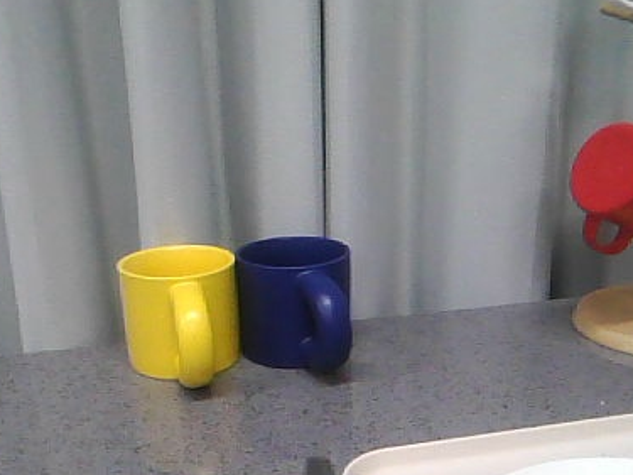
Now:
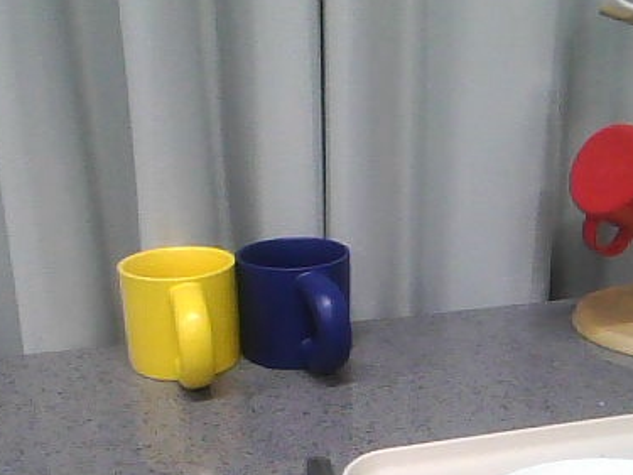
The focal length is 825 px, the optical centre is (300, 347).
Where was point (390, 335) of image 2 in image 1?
[391, 334]
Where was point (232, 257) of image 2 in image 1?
[231, 256]
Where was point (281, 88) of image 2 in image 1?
[281, 87]
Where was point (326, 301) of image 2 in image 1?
[326, 300]
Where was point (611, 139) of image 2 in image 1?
[612, 138]
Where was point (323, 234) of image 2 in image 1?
[323, 232]
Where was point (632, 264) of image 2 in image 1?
[632, 263]
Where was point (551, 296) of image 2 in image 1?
[551, 295]
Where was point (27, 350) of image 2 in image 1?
[27, 349]
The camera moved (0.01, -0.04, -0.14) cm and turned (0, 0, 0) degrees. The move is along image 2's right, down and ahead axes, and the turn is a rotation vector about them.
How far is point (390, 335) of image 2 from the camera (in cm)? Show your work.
In image 1: (391, 334)
Lens distortion: small
Corrected for the turn = (391, 334) rotated by (0, 0, 0) degrees = (391, 334)
Parallax in x = 391 - 390 = 1 px, too small to triangulate
Depth: about 68.8 cm
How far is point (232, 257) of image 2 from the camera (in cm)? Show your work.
In image 1: (231, 256)
Lens distortion: small
Corrected for the turn = (231, 256) rotated by (0, 0, 0) degrees = (231, 256)
Parallax in x = 231 - 232 = -1 px, too small to triangulate
Depth: about 63.5 cm
